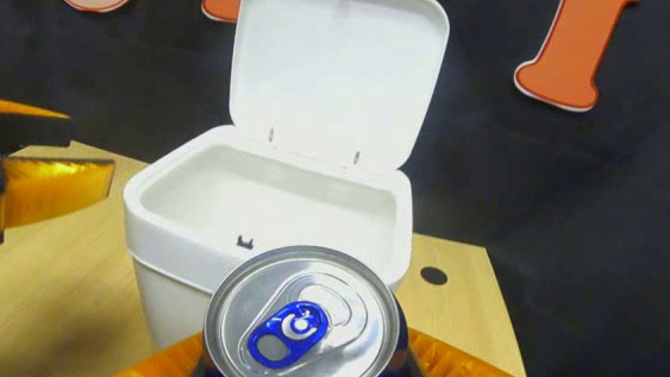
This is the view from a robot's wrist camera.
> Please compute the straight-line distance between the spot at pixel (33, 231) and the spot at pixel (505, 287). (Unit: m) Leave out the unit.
0.877
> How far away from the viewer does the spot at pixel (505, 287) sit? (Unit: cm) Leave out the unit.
71.1
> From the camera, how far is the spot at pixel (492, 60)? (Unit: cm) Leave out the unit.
49.1
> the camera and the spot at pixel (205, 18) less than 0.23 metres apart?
No.
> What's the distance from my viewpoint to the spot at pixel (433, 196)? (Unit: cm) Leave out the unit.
66.2
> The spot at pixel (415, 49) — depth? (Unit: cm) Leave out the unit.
30.0
